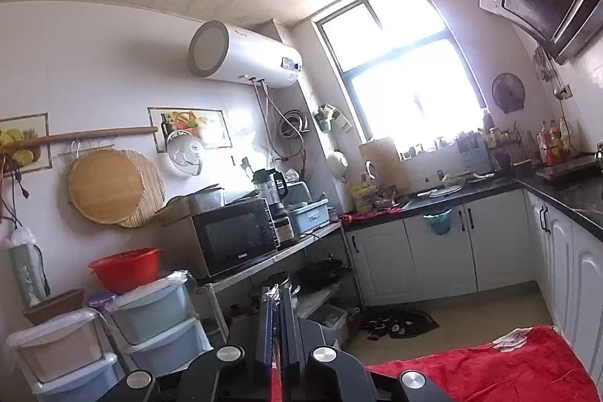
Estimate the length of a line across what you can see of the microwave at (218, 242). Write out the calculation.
Real size ≈ 25.8 cm
Edge pixels: (209, 210), (227, 270)
Size in pixels = √((227 − 209)² + (270 − 210)²) = 63 px
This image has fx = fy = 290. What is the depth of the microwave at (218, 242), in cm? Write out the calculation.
Distance = focal length × real size ÷ size in pixels = 290 × 25.8 ÷ 63 = 118.8 cm
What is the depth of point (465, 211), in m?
1.434
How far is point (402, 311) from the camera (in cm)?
182.9
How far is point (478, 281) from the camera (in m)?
1.467
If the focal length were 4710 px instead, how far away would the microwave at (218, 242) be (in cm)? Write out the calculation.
Distance = focal length × real size ÷ size in pixels = 4710 × 25.8 ÷ 63 = 1928.9 cm
